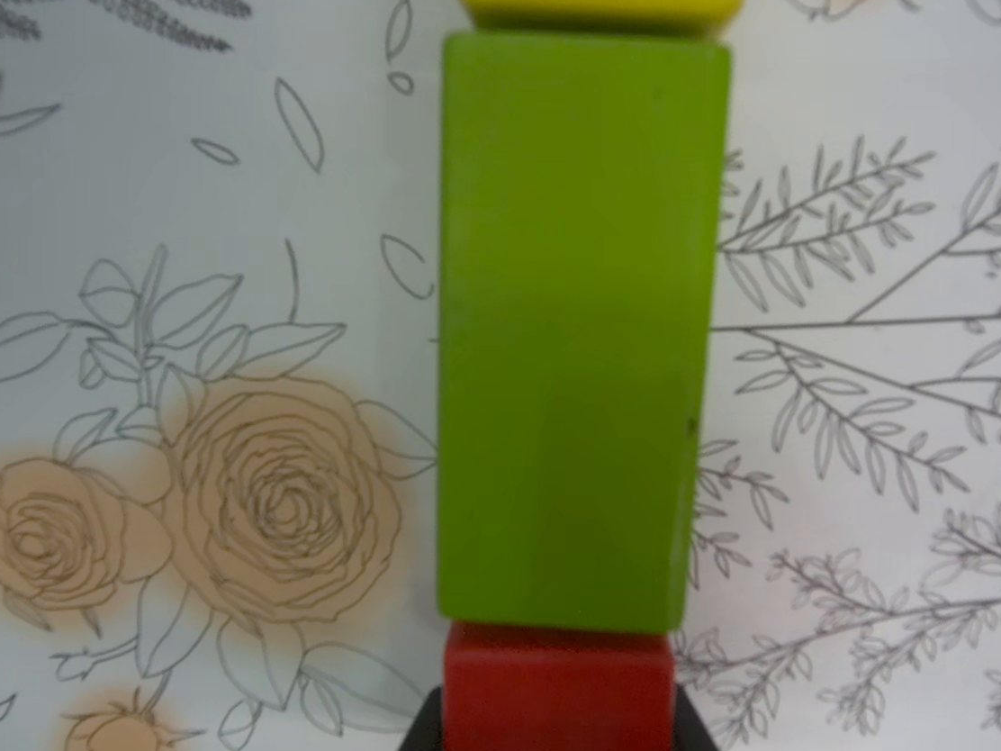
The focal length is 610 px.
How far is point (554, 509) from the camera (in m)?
0.069
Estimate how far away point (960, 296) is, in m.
0.092
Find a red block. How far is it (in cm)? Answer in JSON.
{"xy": [557, 704], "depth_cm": 7.6}
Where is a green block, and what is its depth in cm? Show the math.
Pixel: (581, 122)
Opposite edges: (559, 626), (588, 36)
Apparent size = √((588 - 559)² + (626 - 36)²) = 591 px
Physical size ≈ 6.1 cm
Distance = focal length × physical size / apparent size = 610 × 6.1 / 591 = 6.3 cm
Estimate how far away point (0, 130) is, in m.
0.093
